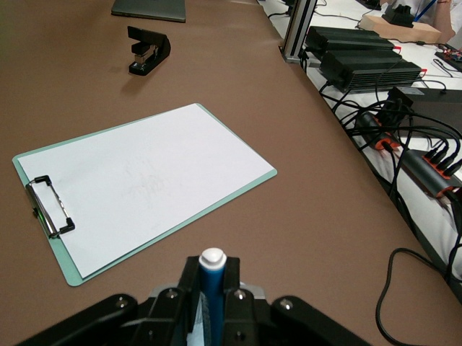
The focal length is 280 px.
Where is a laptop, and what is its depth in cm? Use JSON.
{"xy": [172, 14], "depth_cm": 84.8}
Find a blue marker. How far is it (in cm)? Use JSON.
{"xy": [212, 259], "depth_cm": 14.3}
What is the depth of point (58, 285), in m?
0.275
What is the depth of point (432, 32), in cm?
110.5
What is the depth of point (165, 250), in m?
0.319
